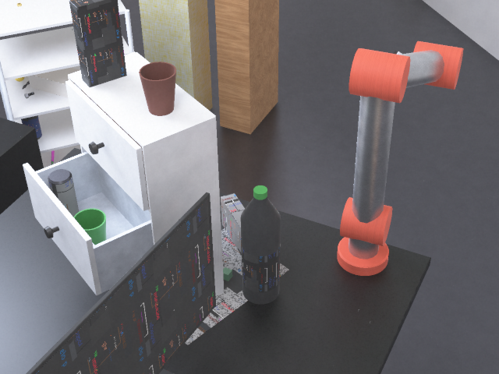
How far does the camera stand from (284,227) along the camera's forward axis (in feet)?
6.881

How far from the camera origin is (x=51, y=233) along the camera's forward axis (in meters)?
1.707

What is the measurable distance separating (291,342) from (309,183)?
1972 millimetres

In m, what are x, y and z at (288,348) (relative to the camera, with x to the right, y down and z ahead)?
(0.087, 0.359, 1.784)

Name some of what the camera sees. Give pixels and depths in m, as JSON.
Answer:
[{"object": "bottle", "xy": [260, 248], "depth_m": 1.775}]

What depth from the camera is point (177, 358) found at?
176.7 cm

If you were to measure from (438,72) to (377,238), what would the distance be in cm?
40.4

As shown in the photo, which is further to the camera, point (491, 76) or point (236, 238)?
point (491, 76)

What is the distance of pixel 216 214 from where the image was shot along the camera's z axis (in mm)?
1759

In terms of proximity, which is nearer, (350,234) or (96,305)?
(96,305)

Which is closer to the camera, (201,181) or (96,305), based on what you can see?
(96,305)

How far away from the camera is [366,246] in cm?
192.5

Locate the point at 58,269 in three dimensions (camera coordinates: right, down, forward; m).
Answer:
(-0.471, 0.203, 1.987)

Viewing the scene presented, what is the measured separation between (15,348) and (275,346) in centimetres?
58.0

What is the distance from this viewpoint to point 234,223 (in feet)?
6.555

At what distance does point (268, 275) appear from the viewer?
183.2 cm

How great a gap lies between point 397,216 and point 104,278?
6.894ft

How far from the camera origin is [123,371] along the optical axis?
148.8cm
